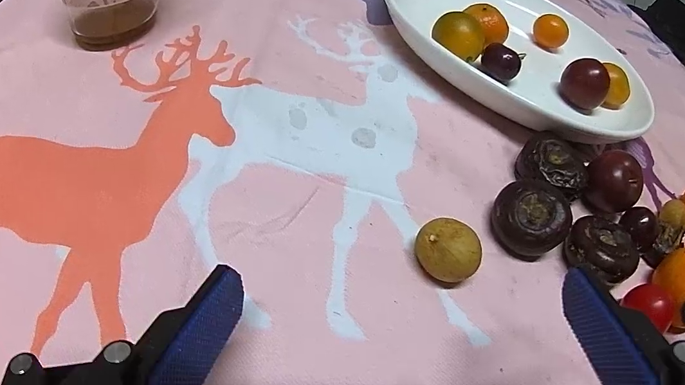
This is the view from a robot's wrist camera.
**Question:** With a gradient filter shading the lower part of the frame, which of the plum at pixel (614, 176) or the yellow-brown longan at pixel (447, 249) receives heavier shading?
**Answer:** the yellow-brown longan

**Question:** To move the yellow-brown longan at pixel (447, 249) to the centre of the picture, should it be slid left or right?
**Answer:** left

